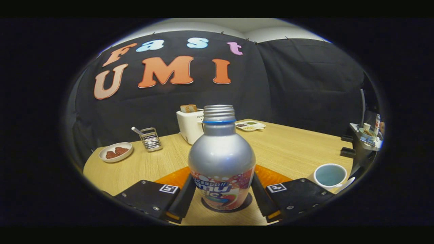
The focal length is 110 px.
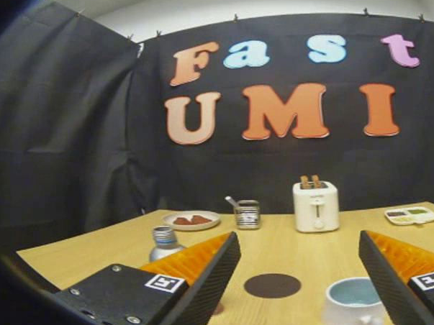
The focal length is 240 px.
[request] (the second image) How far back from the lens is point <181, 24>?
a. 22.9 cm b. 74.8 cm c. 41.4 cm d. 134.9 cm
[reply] d. 134.9 cm
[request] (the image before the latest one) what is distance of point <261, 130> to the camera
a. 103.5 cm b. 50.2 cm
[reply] b. 50.2 cm
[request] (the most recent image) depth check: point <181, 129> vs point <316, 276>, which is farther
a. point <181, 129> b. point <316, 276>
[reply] a. point <181, 129>
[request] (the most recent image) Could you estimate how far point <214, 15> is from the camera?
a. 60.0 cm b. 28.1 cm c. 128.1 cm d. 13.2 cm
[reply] c. 128.1 cm
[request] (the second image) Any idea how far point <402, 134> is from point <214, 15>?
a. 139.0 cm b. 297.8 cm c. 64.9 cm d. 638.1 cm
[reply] a. 139.0 cm
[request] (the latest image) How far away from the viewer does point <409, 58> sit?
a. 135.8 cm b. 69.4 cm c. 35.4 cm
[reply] b. 69.4 cm
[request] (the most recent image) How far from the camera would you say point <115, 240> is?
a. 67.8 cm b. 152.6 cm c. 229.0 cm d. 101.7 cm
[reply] a. 67.8 cm
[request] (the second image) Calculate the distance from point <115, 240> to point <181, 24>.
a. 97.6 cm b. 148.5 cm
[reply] b. 148.5 cm
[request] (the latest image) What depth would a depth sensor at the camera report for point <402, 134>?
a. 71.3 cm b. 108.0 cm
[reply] a. 71.3 cm
